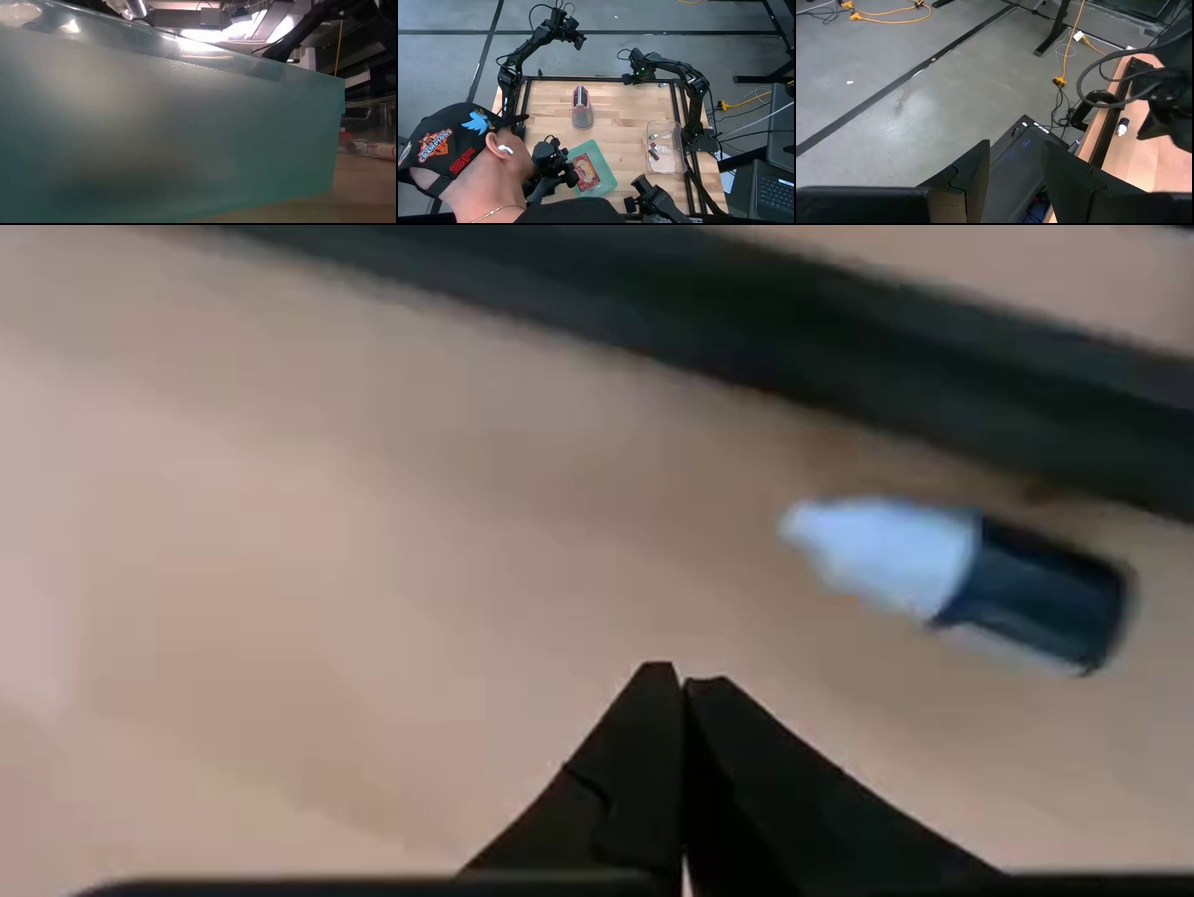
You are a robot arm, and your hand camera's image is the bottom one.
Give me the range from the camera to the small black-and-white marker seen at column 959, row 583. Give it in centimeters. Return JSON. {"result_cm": 11.8}
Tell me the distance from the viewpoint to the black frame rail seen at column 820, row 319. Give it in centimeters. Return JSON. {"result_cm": 11.6}
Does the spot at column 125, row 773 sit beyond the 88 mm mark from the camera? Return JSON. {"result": true}
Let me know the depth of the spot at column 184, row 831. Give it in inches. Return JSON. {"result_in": 6.9}
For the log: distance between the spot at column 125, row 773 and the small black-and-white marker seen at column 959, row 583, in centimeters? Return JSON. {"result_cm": 16.4}
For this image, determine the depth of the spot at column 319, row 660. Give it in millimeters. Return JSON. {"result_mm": 158}
